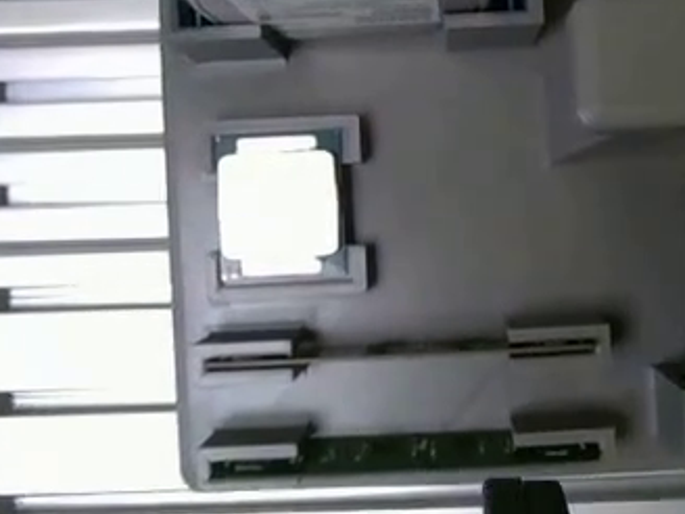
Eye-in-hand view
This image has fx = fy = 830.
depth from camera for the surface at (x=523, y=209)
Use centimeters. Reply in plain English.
The surface at (x=523, y=209) lies at roughly 30.0 centimeters from the camera.
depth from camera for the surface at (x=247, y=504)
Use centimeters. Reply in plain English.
The surface at (x=247, y=504) lies at roughly 33.0 centimeters from the camera.
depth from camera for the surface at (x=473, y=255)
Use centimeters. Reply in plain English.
The surface at (x=473, y=255) lies at roughly 30.4 centimeters from the camera.
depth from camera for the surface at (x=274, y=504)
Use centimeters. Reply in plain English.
The surface at (x=274, y=504) lies at roughly 32.8 centimeters from the camera.
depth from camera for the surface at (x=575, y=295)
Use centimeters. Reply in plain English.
The surface at (x=575, y=295) lies at roughly 29.9 centimeters from the camera.
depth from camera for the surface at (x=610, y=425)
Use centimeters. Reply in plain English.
The surface at (x=610, y=425) lies at roughly 30.0 centimeters from the camera.
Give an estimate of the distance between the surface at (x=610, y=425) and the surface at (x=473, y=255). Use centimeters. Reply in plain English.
The distance of the surface at (x=610, y=425) from the surface at (x=473, y=255) is about 8.1 centimeters.
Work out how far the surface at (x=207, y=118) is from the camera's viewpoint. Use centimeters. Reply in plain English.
The surface at (x=207, y=118) appears at a camera distance of 31.6 centimeters.
